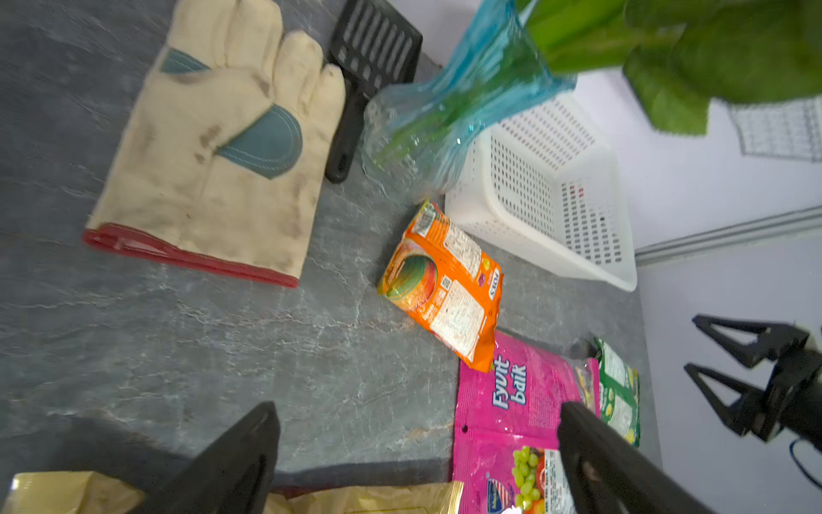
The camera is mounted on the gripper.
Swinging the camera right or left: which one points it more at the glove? left
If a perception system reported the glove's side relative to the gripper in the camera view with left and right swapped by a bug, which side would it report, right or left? right
